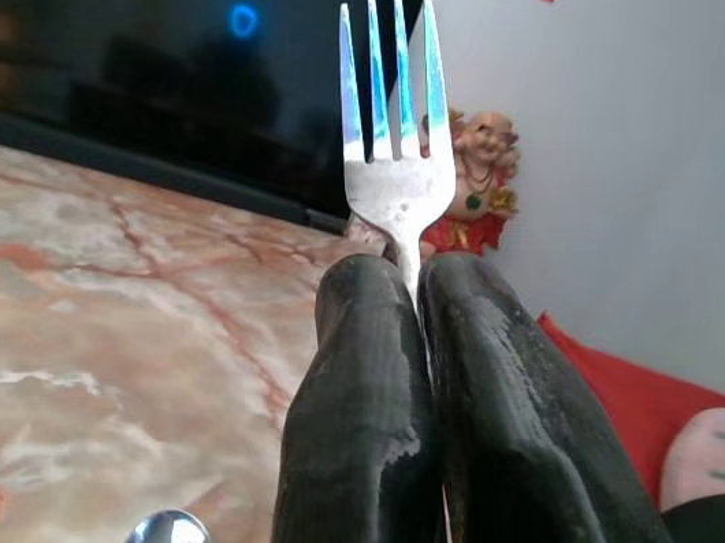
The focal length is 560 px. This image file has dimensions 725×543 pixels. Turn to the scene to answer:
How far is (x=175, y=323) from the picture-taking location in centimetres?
44.3

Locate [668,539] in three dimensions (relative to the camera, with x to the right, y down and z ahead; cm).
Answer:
(3.3, 2.9, 6.0)

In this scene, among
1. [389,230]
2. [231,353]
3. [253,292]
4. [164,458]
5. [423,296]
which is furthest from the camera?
[253,292]

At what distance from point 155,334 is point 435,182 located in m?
0.355

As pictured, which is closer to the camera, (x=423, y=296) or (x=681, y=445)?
(x=423, y=296)

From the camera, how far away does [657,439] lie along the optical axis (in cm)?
86.0

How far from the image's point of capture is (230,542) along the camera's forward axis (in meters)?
0.259

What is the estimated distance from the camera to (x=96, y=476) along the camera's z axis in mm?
267

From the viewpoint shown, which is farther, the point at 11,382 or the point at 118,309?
the point at 118,309

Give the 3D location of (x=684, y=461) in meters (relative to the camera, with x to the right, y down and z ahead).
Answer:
(0.449, 0.266, 0.783)

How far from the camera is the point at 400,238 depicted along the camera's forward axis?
0.108 m

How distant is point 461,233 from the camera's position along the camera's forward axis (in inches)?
59.24

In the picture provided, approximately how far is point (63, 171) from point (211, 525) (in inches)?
25.09

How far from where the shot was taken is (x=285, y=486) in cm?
6.3

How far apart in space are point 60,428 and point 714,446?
83.1 cm

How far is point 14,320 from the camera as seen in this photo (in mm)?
367

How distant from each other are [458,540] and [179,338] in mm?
388

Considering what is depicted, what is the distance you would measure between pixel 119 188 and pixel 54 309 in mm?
396

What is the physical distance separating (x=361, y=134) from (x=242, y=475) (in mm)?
243

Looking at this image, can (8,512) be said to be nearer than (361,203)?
No

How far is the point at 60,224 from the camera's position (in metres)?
0.556

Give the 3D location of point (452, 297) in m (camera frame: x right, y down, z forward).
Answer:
(0.013, 0.004, 0.080)

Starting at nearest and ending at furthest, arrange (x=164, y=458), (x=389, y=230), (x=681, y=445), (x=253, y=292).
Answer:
(x=389, y=230)
(x=164, y=458)
(x=253, y=292)
(x=681, y=445)
